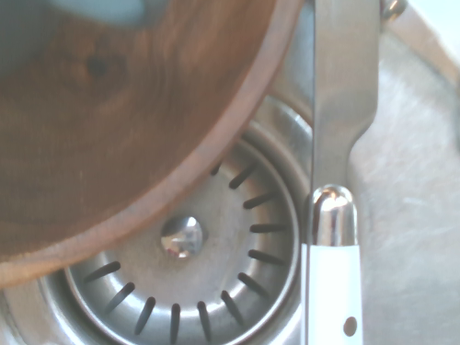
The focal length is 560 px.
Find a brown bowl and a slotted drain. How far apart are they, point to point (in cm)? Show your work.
Brown bowl: pixel (40, 165), depth: about 15.9 cm
Slotted drain: pixel (184, 294), depth: about 19.6 cm
Difference across the image: about 6.0 cm
Depth difference = 19.6 - 15.9 = 3.7 cm
Straight-line distance = sqrt(difference across the image^2 + depth difference^2) = sqrt(6.0^2 + 3.7^2) = 7.0 cm
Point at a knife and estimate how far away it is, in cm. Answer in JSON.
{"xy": [331, 241], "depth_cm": 14.2}
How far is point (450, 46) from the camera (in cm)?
17.7
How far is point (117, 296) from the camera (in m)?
0.192
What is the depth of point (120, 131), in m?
0.159
